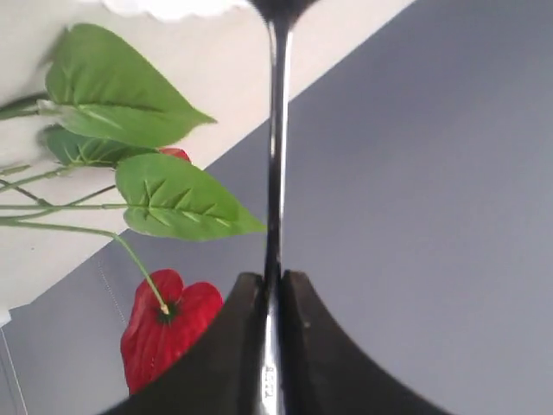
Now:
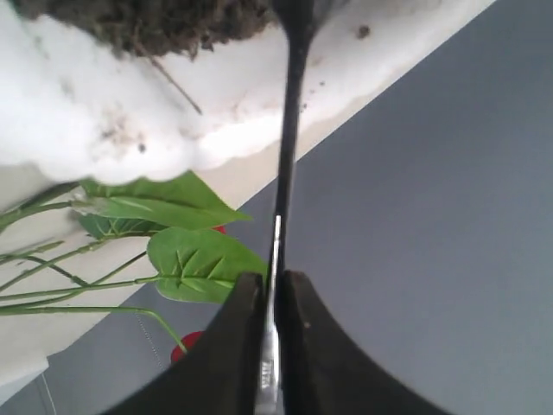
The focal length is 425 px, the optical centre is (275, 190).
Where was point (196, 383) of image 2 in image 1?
on the gripper
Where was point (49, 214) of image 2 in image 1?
[17, 130]
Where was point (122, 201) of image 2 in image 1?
[90, 114]
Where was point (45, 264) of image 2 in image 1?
[9, 186]
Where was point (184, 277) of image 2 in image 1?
[151, 206]
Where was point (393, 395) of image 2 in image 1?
on the gripper
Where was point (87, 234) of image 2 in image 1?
[56, 162]
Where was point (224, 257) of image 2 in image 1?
[192, 188]
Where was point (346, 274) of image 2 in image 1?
[317, 245]
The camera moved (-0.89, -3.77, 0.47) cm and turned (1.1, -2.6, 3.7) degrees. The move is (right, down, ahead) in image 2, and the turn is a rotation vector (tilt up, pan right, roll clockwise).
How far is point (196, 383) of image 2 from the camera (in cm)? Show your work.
Match in image 1: it moves with the camera, so can't triangulate
Depth by eye ≈ 6.7 cm
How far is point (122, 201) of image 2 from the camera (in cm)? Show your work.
Match in image 1: (90, 114)
Lens distortion: small
With the camera's turn undone = (90, 114) rotated by (-1.1, 2.6, -3.7) degrees = (109, 135)
Disparity in y = 135 − 201 = -66 px
Pixels from centre = 135 − 190 = -55 px
Depth = (focal length × move down − pixels from centre × move ahead) ÷ disparity = (425 × (-3.77) − (-55) × 0.47) ÷ (-66) = (-1602.25 − (-25.85)) ÷ (-66) = -1576.4 ÷ (-66) = 23.9 cm
